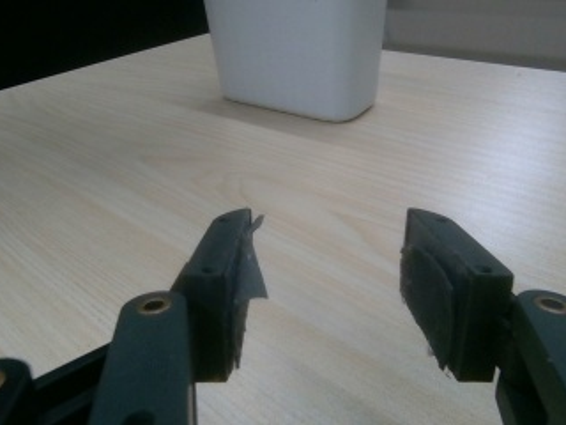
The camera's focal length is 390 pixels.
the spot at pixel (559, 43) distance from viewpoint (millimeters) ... 1288
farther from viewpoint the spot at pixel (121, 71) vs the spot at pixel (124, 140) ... spot at pixel (121, 71)
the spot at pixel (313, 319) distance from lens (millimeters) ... 159
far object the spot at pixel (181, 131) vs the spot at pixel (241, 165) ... spot at pixel (181, 131)
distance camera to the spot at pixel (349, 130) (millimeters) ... 300
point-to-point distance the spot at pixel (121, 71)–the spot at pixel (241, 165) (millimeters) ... 295
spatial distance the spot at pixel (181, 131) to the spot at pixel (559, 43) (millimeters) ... 1511
